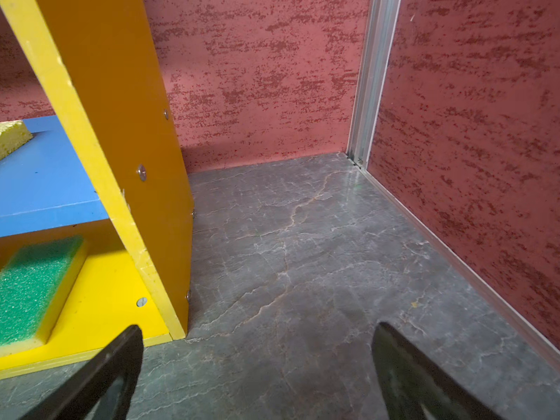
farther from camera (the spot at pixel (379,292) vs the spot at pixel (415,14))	The spot at pixel (415,14)
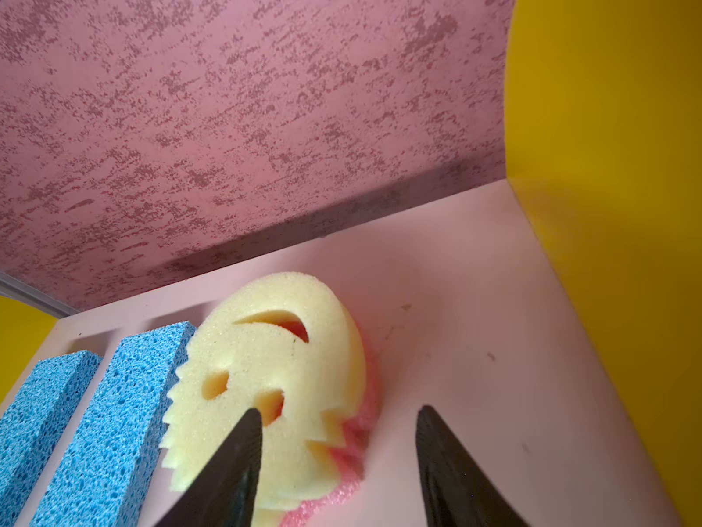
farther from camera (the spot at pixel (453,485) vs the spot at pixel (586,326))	The spot at pixel (586,326)
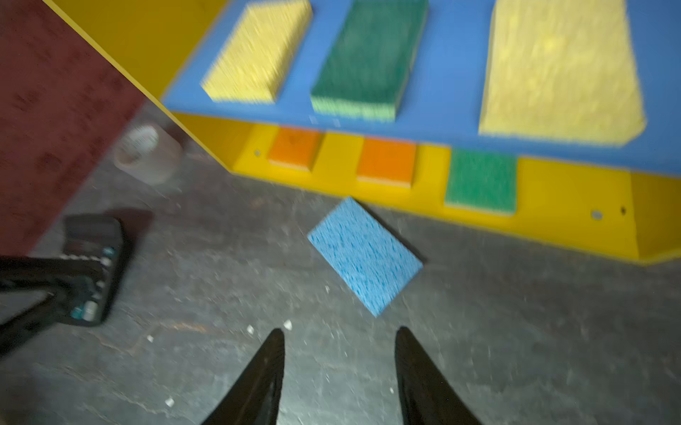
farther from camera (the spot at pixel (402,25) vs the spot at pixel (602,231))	The spot at pixel (602,231)
